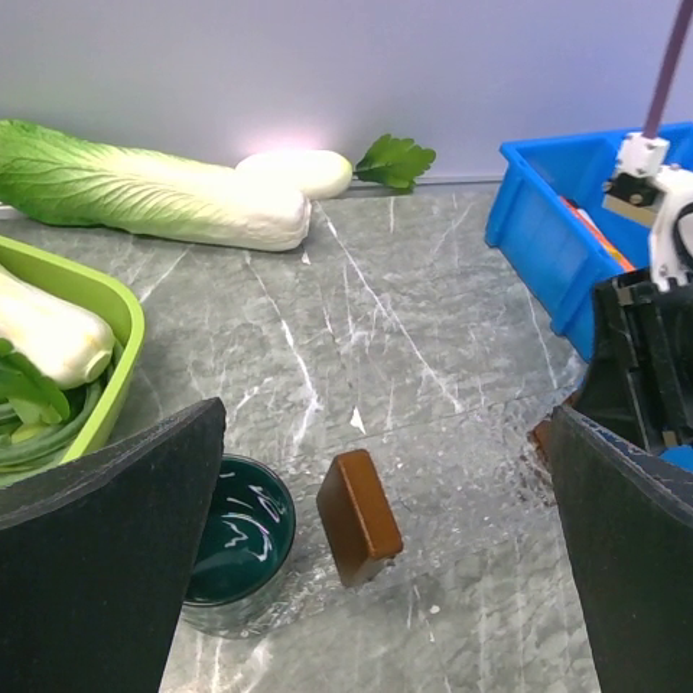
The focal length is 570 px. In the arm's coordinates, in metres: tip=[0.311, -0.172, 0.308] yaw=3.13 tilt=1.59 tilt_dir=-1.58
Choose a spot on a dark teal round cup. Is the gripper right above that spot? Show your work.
Dark teal round cup: at (247, 537)
Going straight down, the gripper lands at: (301, 659)
Gap right in the picture ~ -0.049 m
Gap up in the picture ~ 0.071 m
Picture right, in the arm's axes = (cos(yaw), sin(yaw)) = (cos(3.13), sin(3.13)) = (-1.000, 0.012)
Picture up, in the arm's axes = (-sin(yaw), cos(yaw)) = (-0.012, -1.000)
Move = gap right * picture right + gap up * picture up = -0.049 * (-1.000, 0.012) + 0.071 * (-0.012, -1.000) = (0.048, -0.072) m
Target = tip + move = (0.311, -0.172) + (0.048, -0.072) = (0.359, -0.244) m
Length of the move = sqrt(0.048**2 + (-0.072)**2) = 0.087 m
Lined up (within 0.02 m)? 0.087 >= 0.02, so no
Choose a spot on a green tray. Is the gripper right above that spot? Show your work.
Green tray: at (81, 285)
Going straight down, the gripper lands at: (301, 659)
Gap right in the picture ~ -0.202 m
Gap up in the picture ~ 0.227 m
Picture right, in the arm's axes = (cos(yaw), sin(yaw)) = (cos(3.13), sin(3.13)) = (-1.000, 0.012)
Picture up, in the arm's axes = (-sin(yaw), cos(yaw)) = (-0.012, -1.000)
Move = gap right * picture right + gap up * picture up = -0.202 * (-1.000, 0.012) + 0.227 * (-0.012, -1.000) = (0.199, -0.229) m
Target = tip + move = (0.311, -0.172) + (0.199, -0.229) = (0.510, -0.401) m
Length of the move = sqrt(0.199**2 + (-0.229)**2) = 0.303 m
Lined up (within 0.02 m)? 0.303 >= 0.02, so no
